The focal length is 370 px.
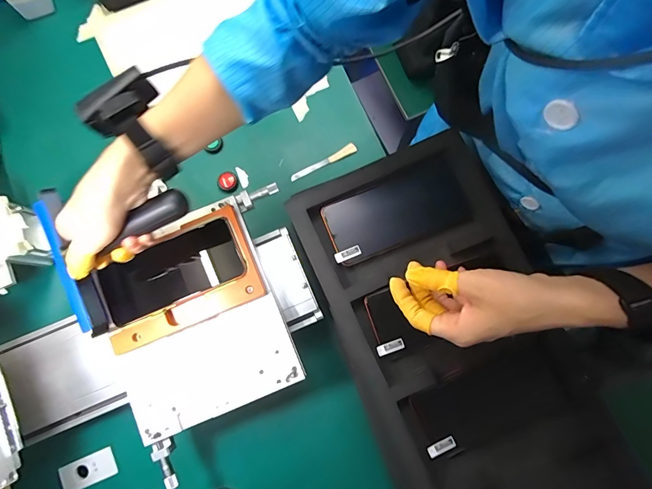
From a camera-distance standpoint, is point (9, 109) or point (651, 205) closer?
point (651, 205)

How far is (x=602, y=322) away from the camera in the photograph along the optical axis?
0.275m

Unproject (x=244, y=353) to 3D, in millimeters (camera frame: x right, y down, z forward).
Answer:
(-96, 129, 439)

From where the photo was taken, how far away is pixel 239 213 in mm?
461

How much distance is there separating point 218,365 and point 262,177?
0.291 m

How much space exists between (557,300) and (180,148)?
0.336 metres

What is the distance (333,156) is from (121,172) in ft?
1.115

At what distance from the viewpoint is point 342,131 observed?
58.6 centimetres

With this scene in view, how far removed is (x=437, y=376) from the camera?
1.348 ft

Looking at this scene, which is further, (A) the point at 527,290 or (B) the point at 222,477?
(B) the point at 222,477

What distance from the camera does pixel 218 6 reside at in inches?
25.49

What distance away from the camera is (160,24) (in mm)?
638

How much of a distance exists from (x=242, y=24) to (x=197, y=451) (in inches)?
20.88

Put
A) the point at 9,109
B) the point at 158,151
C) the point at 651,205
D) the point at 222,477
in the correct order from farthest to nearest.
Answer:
the point at 9,109, the point at 222,477, the point at 158,151, the point at 651,205

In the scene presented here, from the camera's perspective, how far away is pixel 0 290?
1.496 feet

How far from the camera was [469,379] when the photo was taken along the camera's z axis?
413 millimetres

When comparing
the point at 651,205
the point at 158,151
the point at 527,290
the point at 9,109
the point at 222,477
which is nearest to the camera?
the point at 651,205

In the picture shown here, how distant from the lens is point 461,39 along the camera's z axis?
0.375 m

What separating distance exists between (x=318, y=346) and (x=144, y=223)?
32.6 cm

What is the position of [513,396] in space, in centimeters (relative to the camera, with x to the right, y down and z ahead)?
(20.2, 16.4, 40.1)

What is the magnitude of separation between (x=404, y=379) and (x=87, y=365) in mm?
379

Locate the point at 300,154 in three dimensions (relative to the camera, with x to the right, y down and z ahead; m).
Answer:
(-0.040, -0.143, 0.590)

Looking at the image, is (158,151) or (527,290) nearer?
(527,290)
